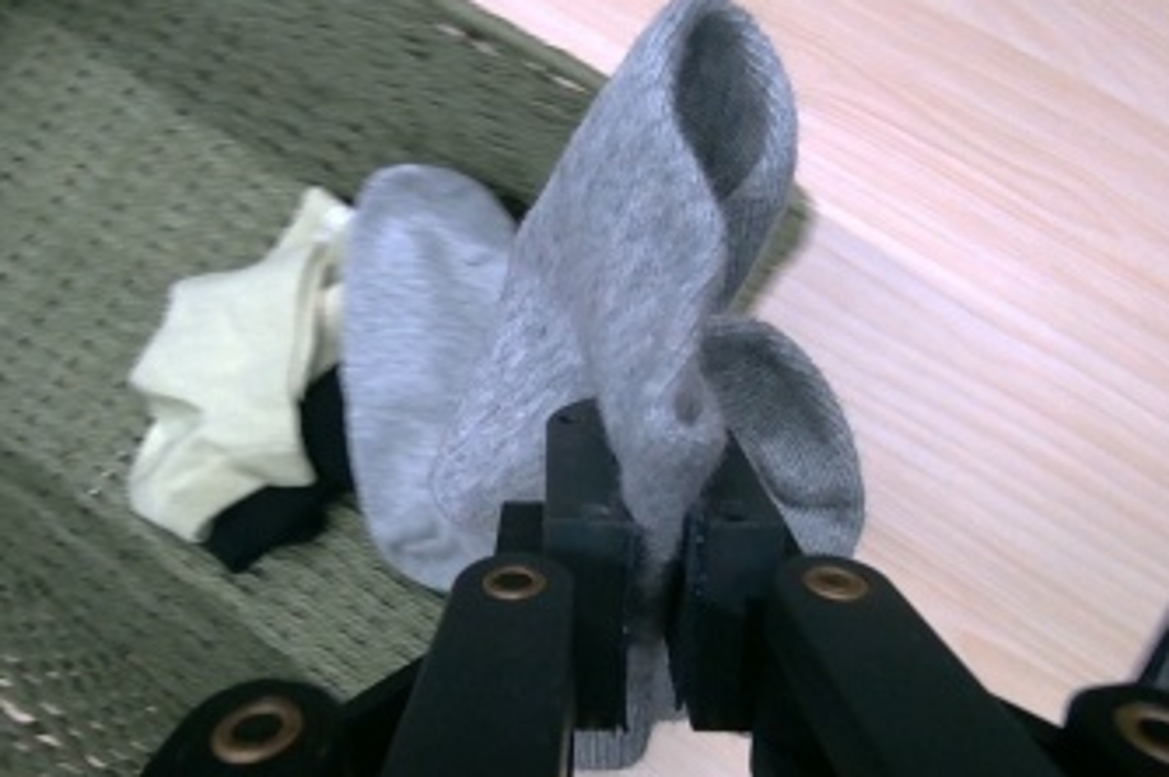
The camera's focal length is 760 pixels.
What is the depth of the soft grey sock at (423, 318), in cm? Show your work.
Physical span ≈ 14.9 cm
Edge pixels: (407, 570), (434, 168)
Span in pixels = √((434 - 407)² + (570 - 168)²) = 403 px
Depth = focal length × physical span / span in pixels = 760 × 14.9 / 403 = 28.1 cm
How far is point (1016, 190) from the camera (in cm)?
31.0
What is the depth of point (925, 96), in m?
0.32
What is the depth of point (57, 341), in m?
0.33
